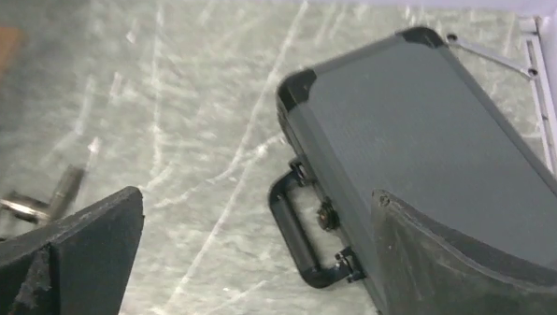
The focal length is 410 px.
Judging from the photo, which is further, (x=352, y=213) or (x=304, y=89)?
(x=304, y=89)

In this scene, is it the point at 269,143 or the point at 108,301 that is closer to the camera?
the point at 108,301

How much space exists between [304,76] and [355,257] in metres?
0.21

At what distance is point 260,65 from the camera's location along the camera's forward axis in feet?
1.98

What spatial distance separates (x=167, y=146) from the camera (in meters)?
0.55

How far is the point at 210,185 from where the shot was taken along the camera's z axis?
52.8 centimetres

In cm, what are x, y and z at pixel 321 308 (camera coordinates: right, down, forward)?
(4.7, 17.0, 46.1)

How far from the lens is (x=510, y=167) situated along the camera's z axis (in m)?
0.41

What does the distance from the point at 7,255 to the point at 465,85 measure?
1.552 ft

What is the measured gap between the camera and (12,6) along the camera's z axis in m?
0.68

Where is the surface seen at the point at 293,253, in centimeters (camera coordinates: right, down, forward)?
(1.8, 11.1, 47.4)

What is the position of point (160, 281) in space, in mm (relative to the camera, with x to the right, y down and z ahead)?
(-140, 147, 480)

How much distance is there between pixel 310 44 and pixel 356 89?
18.6 cm

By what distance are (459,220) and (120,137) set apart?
0.44 m

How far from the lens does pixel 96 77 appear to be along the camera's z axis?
0.61m

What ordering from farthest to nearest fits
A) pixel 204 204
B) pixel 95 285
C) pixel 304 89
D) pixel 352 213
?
pixel 204 204
pixel 304 89
pixel 352 213
pixel 95 285

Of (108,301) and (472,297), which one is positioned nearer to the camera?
(472,297)

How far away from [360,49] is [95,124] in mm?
379

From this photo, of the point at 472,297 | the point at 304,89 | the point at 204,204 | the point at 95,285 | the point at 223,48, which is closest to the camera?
the point at 472,297

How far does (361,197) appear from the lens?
40.9 cm

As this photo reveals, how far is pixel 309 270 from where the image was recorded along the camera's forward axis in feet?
1.51

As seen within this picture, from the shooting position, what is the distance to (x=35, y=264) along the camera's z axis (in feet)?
0.27

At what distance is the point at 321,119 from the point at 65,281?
14.68 inches
